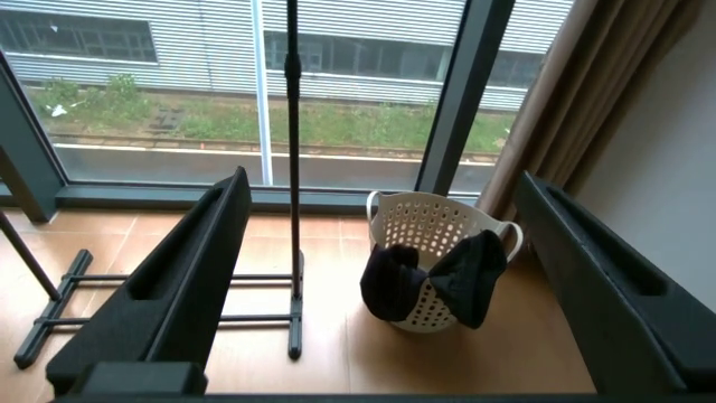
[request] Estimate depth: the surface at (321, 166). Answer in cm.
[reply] It's roughly 131.5 cm from the lens.
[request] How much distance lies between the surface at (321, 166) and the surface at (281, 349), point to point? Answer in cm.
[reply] Roughly 67.1 cm.
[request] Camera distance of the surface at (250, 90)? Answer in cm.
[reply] 111.2 cm.
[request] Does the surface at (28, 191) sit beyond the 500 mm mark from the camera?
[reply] yes
